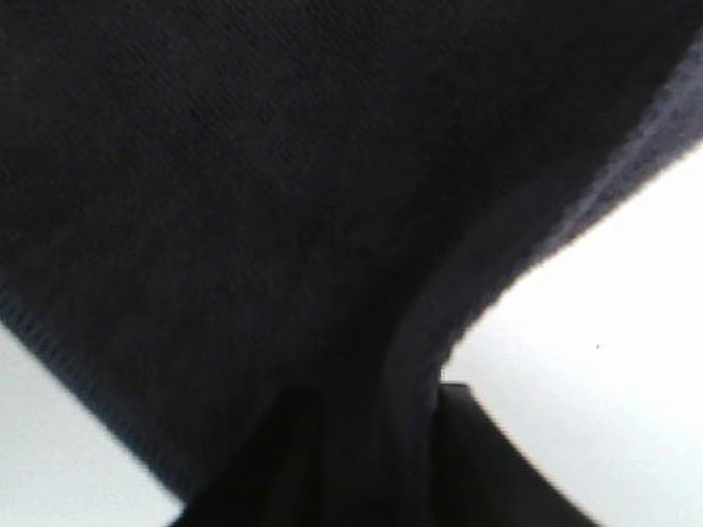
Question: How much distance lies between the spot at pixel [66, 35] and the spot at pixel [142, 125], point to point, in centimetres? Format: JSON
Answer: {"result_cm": 2.0}

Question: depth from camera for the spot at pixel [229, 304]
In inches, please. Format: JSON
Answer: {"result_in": 5.8}

